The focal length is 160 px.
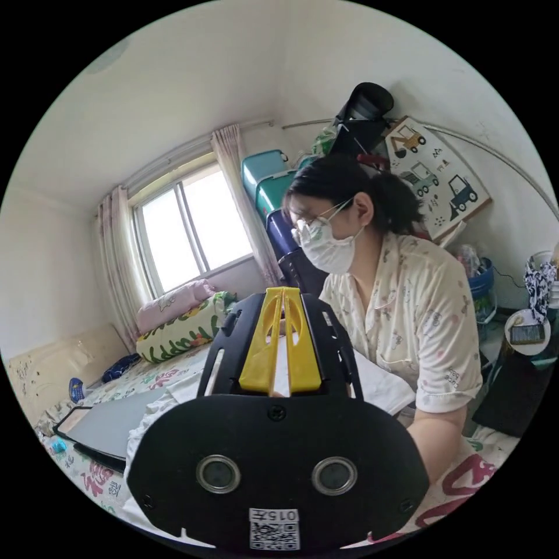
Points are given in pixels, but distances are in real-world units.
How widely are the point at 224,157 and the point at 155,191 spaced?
2223 millimetres

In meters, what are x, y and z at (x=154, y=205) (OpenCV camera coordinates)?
(-3.361, -2.099, 3.268)

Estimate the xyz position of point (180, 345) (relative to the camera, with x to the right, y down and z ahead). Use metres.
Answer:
(-1.465, 0.885, 2.035)

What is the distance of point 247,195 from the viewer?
2.932m

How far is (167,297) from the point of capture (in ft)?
7.440

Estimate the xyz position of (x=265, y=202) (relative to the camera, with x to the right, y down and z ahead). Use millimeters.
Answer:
(-233, -1252, 2318)

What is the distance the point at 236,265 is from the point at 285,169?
6.498 feet

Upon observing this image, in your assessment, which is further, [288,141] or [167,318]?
[288,141]

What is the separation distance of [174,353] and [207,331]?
71.3 cm

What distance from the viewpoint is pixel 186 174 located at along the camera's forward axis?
322.7 cm

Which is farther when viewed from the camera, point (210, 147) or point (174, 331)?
point (210, 147)

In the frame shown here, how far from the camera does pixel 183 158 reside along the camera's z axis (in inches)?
114.41

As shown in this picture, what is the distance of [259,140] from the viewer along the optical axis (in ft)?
9.754

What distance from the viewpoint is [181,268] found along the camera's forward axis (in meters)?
3.462

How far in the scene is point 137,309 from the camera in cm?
275.1

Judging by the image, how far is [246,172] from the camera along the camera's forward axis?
7.617 ft

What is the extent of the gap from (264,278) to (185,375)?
2128 mm

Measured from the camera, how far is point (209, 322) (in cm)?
207.3

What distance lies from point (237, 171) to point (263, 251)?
1.822 metres

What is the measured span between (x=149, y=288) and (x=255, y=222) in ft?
9.944

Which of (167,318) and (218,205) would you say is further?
(218,205)
